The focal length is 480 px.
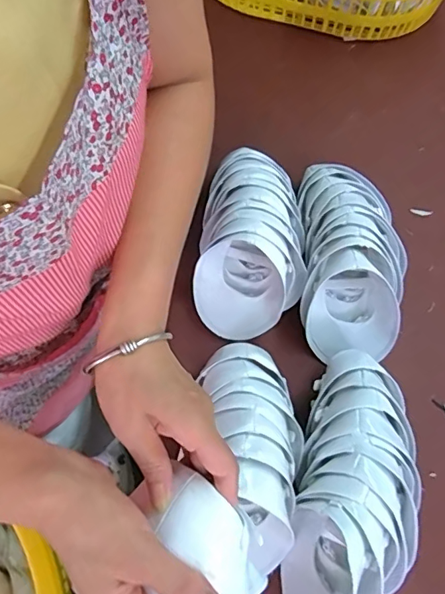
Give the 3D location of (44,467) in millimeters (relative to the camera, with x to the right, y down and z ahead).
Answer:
(-117, 111, 332)

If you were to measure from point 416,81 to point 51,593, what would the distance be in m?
0.94

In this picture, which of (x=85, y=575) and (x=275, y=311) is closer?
(x=85, y=575)

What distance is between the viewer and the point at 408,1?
32.64 inches

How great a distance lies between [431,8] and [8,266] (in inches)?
37.84

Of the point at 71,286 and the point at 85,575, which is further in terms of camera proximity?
the point at 71,286

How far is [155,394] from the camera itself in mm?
340

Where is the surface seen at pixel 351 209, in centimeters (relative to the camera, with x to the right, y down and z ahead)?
(17.2, -11.7, 63.1)

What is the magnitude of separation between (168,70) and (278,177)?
327 mm

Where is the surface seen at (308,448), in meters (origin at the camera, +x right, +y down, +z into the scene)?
(0.098, 0.168, 0.554)

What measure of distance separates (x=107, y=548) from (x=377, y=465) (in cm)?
29.2

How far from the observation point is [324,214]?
65.8 cm

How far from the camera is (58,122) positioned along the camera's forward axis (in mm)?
231

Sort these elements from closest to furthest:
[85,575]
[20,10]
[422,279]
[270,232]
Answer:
[20,10] < [85,575] < [270,232] < [422,279]

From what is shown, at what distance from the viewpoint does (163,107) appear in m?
0.38

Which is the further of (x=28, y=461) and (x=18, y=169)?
(x=28, y=461)

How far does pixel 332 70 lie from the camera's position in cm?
89.6

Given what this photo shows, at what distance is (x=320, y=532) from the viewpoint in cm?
53.3

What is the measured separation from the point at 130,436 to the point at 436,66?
0.88m

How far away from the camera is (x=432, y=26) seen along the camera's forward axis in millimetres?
905

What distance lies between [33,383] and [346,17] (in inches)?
32.40

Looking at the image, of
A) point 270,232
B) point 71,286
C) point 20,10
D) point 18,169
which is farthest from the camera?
point 270,232

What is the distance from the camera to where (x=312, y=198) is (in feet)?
2.23
